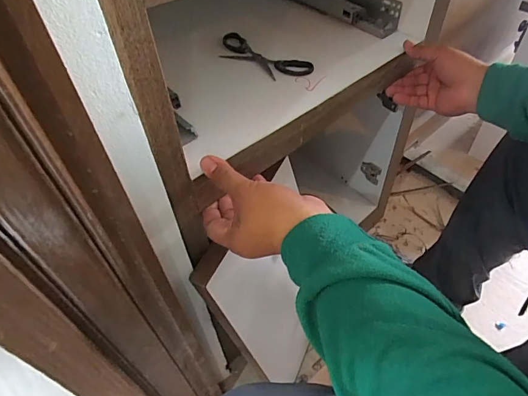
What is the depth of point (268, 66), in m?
0.530
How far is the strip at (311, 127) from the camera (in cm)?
48.8
